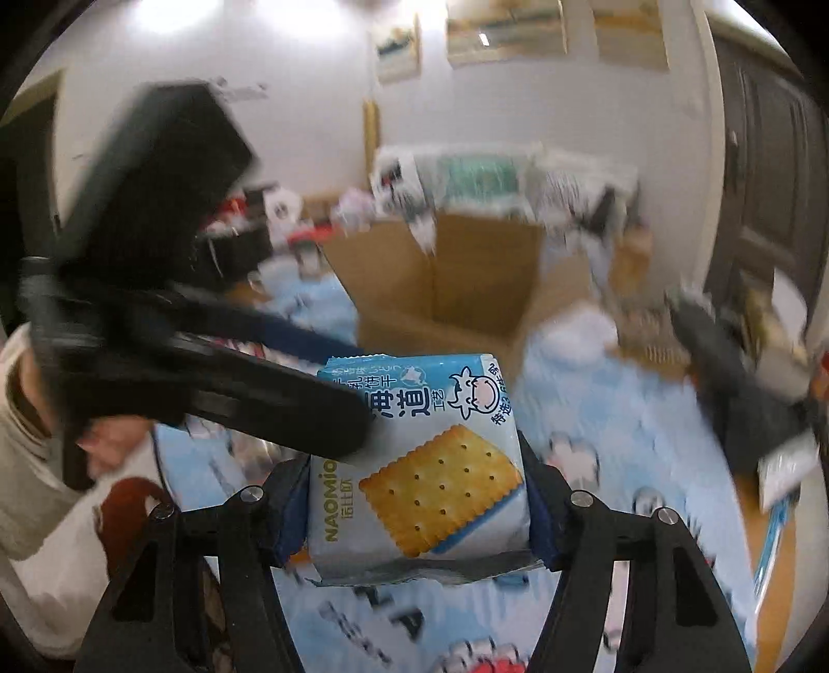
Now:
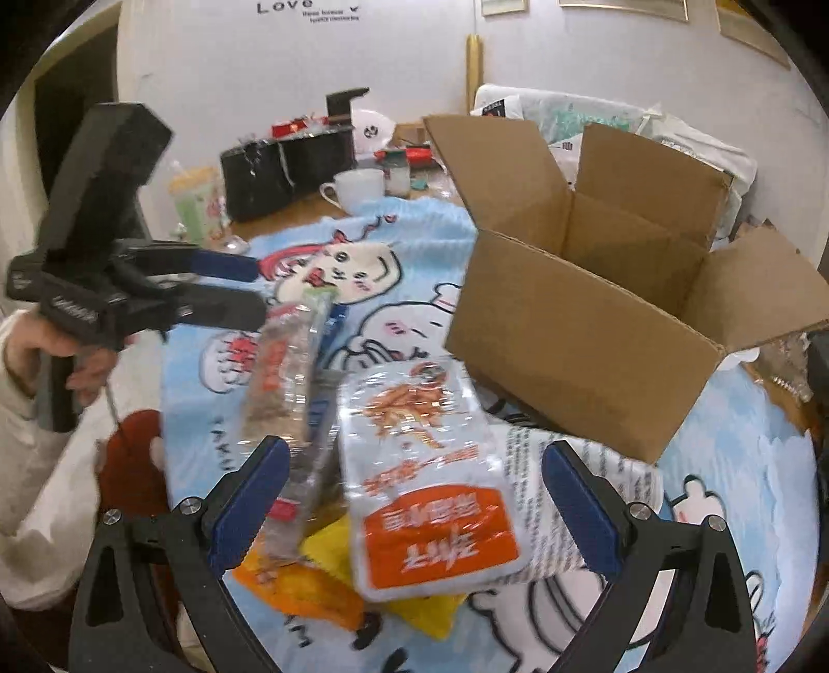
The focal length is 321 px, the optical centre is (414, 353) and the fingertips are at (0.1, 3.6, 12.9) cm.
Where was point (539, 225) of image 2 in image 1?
[407, 294]
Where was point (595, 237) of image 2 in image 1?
[455, 289]
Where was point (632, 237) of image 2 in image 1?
[479, 284]
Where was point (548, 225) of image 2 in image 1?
[415, 292]
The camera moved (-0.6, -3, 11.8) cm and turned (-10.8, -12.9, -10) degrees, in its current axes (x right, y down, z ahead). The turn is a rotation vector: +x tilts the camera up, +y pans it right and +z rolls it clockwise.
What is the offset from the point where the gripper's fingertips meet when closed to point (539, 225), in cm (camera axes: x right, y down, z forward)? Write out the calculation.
Match in image 1: (407, 294)
Lens distortion: too large to triangulate
Estimated depth ~ 21.3 cm
Right of the camera ~ 9.4 cm
Down from the camera ~ -9.6 cm
From the fingertips = (right, down, depth) - fingertips = (9.4, -9.6, 21.3) - (0.1, 3.6, 12.9) = (9.3, -13.2, 8.4) cm
Between the fingers? no
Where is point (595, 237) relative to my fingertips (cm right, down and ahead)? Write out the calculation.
Match in image 1: (455, 289)
Lens distortion: too large to triangulate
Estimated depth ~ 23.8 cm
Right of the camera ~ 16.1 cm
Down from the camera ~ -10.3 cm
From the fingertips = (right, down, depth) - fingertips = (16.1, -10.3, 23.8) - (0.1, 3.6, 12.9) = (16.0, -13.9, 10.9) cm
Between the fingers? no
